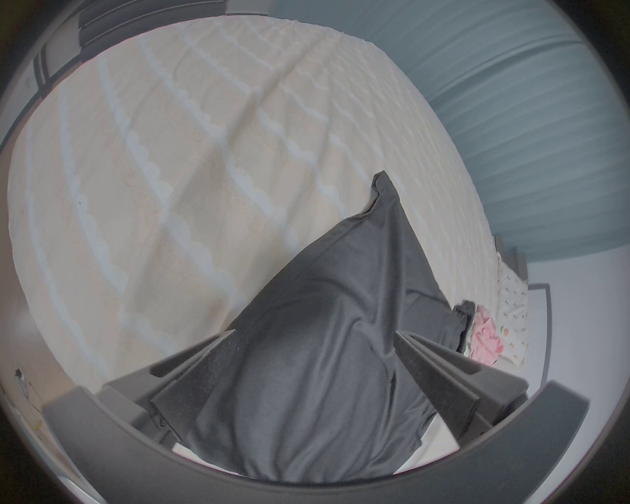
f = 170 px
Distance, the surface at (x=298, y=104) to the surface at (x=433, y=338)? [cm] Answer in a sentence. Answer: I'd say 45.8 cm.
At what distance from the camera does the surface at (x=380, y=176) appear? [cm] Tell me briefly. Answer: 23.3 cm or so.
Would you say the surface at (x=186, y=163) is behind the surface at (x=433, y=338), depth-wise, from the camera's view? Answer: no
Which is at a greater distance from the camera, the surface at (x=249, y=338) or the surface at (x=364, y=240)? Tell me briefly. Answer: Farther: the surface at (x=364, y=240)
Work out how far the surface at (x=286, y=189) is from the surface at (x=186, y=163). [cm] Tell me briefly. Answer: 10.4 cm or so.
